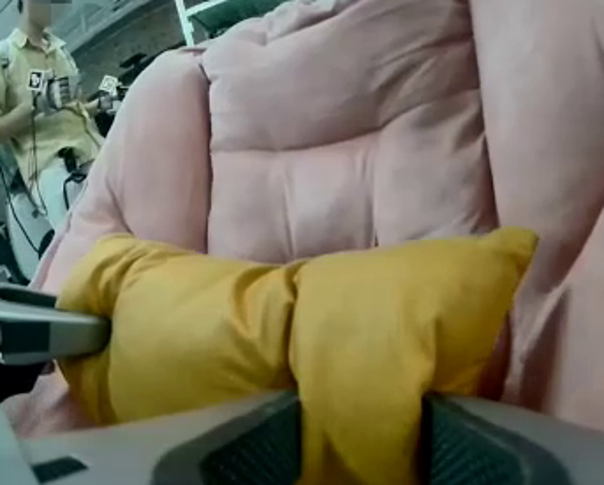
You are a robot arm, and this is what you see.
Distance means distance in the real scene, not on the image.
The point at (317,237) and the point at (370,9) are 24.7 centimeters apart.
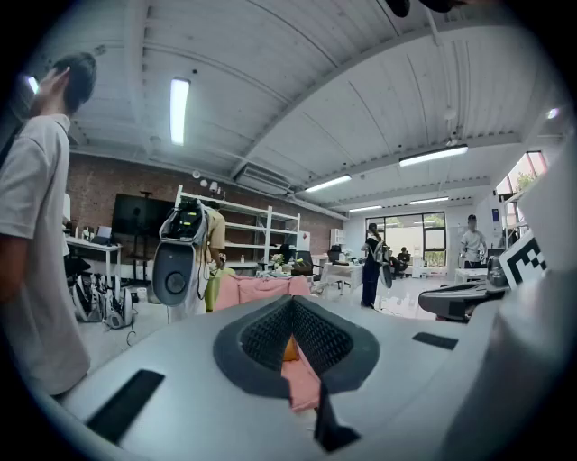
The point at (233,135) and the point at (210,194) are 149.6 centimeters apart.
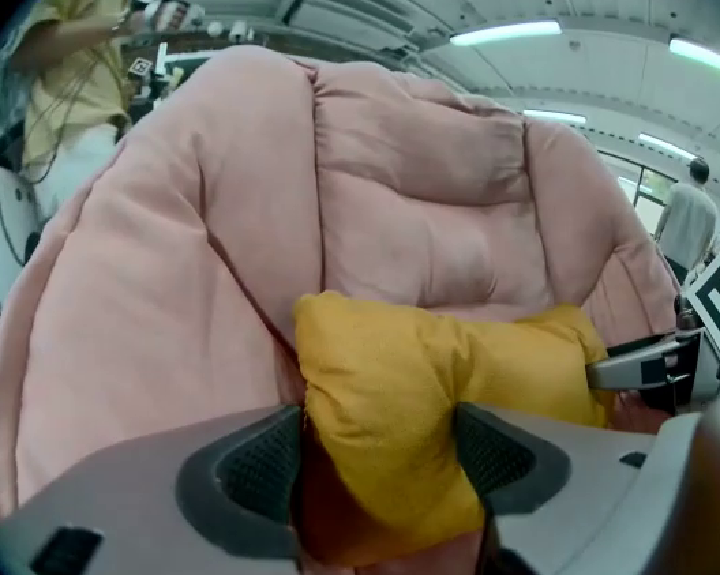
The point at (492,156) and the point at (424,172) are 11.5 centimeters apart.
